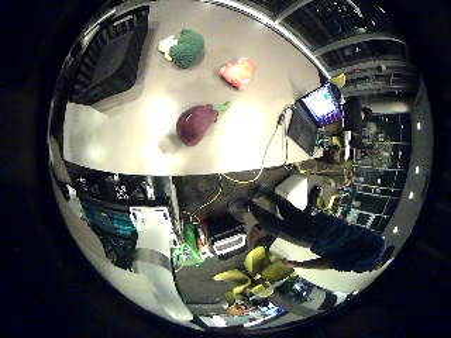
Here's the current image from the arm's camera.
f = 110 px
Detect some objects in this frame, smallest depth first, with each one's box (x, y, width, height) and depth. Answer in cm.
1. purple eggplant: [176, 101, 55, 45], 25.8 cm
2. laptop: [288, 83, 56, 73], 56.9 cm

